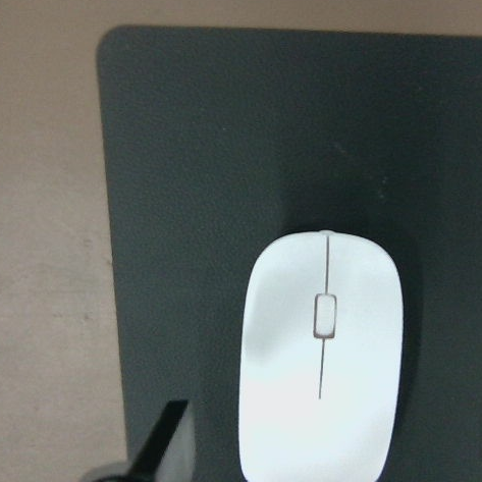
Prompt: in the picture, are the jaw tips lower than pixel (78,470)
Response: No

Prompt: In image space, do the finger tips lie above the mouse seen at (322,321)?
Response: No

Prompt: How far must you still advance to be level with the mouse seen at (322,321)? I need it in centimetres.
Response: Approx. 1.5 centimetres

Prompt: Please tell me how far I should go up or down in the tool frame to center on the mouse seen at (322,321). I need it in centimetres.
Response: Up 2.6 centimetres

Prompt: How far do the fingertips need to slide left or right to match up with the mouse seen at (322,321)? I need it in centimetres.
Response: Left 0.3 centimetres

